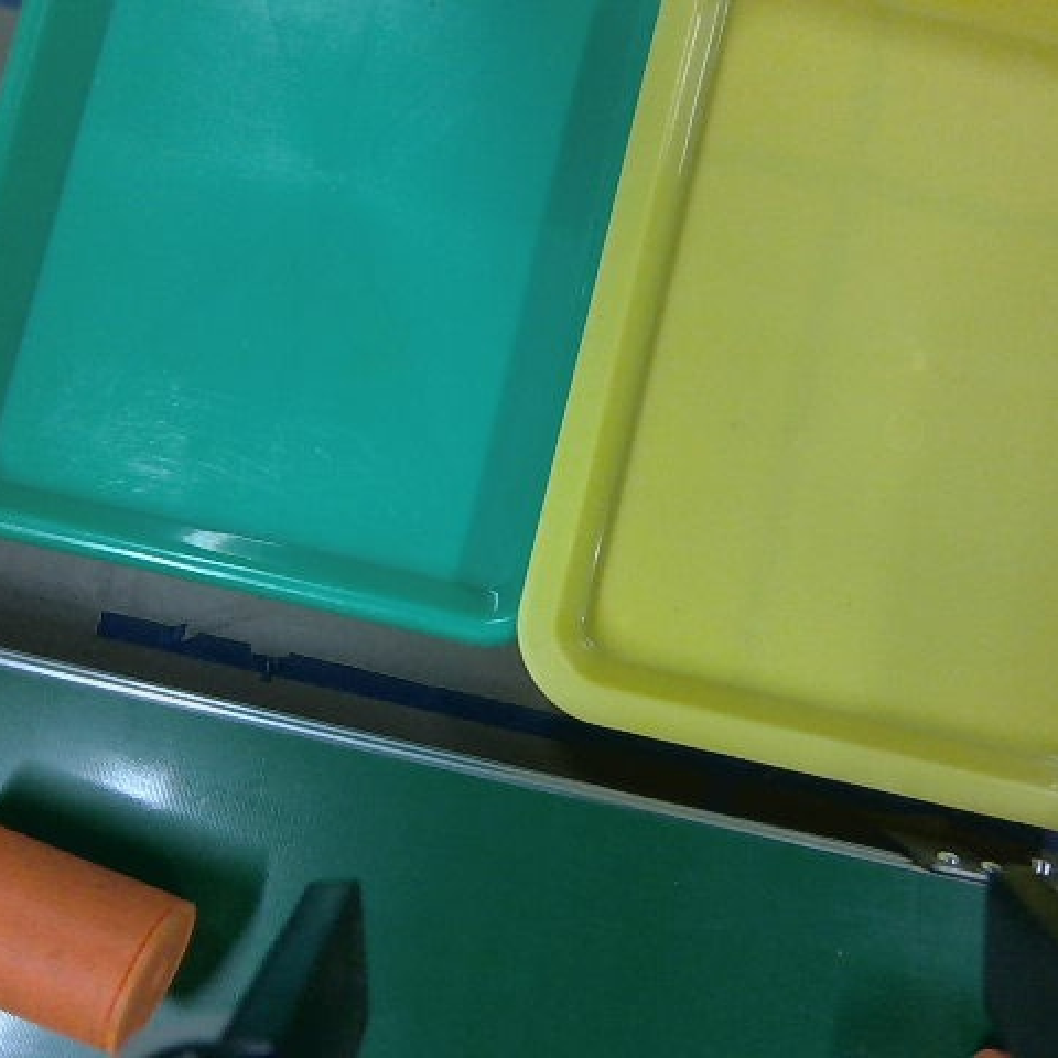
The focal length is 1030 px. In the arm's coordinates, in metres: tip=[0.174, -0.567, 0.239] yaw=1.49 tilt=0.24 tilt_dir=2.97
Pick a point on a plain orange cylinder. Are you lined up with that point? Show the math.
Plain orange cylinder: pixel (16, 924)
Spot straight below the gripper: (612, 760)
Gap right in the picture: about -0.181 m
Gap up in the picture: about -0.037 m
Picture right, in the arm's axes = (cos(yaw), sin(yaw)) = (cos(1.49), sin(1.49)) = (0.081, 0.997)
Picture up, in the arm's axes = (-sin(yaw), cos(yaw)) = (-0.997, 0.081)
Move = gap right * picture right + gap up * picture up = -0.181 * (0.081, 0.997) + (-0.037) * (-0.997, 0.081) = (0.022, -0.183) m
New position = tip + move = (0.174, -0.567) + (0.022, -0.183) = (0.196, -0.750) m
Distance to move = sqrt(0.022^2 + (-0.183)^2) = 0.184 m
Lined up (within 0.02 m)? 0.184 >= 0.02, so no
